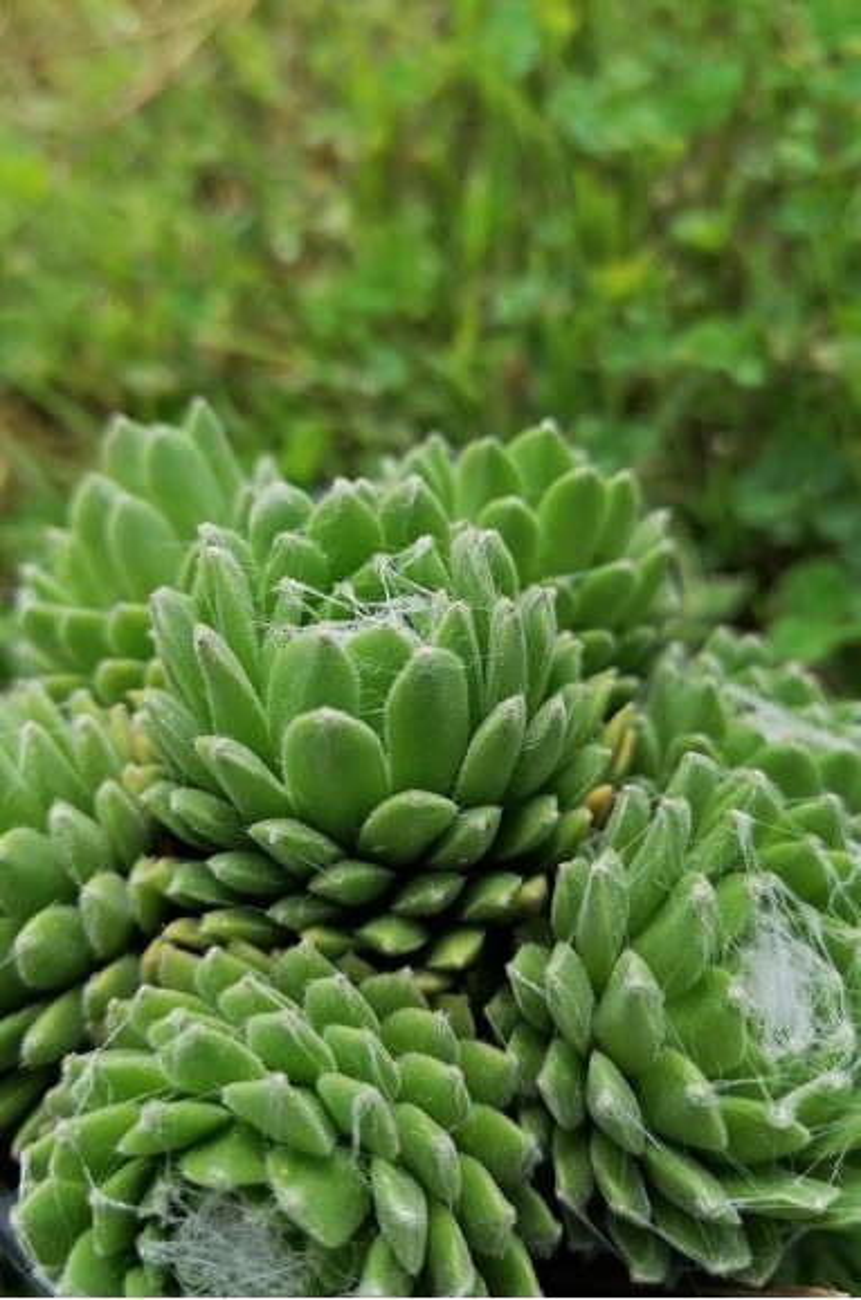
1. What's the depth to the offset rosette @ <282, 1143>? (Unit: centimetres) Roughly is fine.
17 centimetres
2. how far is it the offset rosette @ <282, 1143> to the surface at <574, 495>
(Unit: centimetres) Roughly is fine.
7 centimetres
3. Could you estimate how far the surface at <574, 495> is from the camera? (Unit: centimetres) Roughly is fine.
21 centimetres
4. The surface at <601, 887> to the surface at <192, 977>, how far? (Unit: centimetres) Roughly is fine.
3 centimetres
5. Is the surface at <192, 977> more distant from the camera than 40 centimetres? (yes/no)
no
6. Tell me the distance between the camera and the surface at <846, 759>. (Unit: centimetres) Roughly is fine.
21 centimetres
